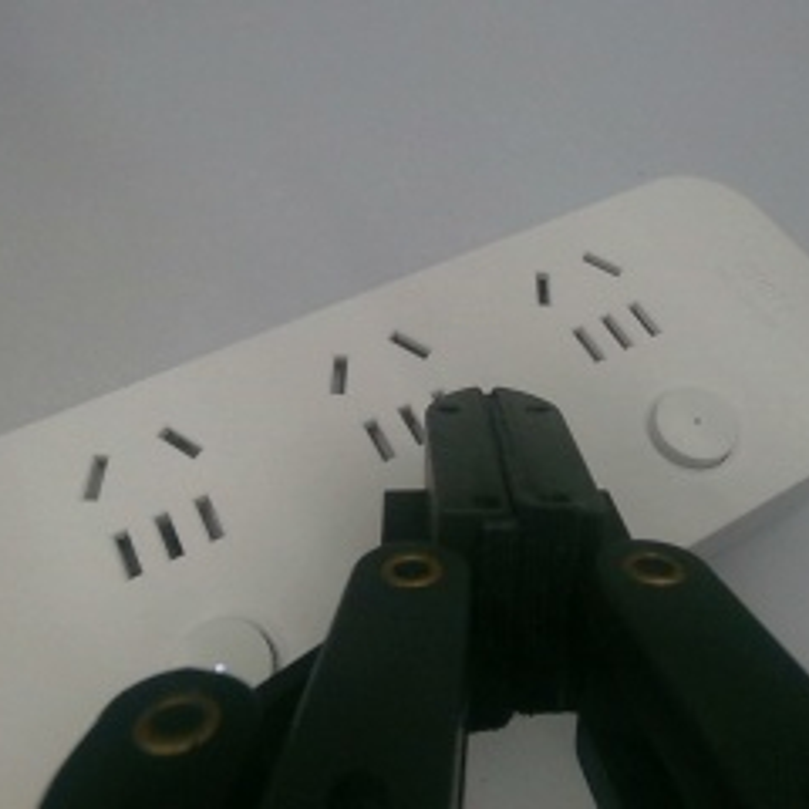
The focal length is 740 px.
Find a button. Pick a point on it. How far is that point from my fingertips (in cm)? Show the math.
Where the fingertips would meet: pixel (464, 446), depth ≈ 11.2 cm
Button: pixel (692, 426), depth ≈ 12.4 cm
Ahead = object depth - fingertip depth = 12.4 - 11.2 = 1.2 cm
Right of the fingertips ≈ 3.9 cm
Down from the fingertips ≈ -0.3 cm
Distance = √(ahead² + right² + down²) = √(1.2² + 3.9² + (-0.3)²) = 4.1 cm
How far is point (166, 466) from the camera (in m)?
0.116
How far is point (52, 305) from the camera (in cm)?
16.8
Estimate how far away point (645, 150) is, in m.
0.204
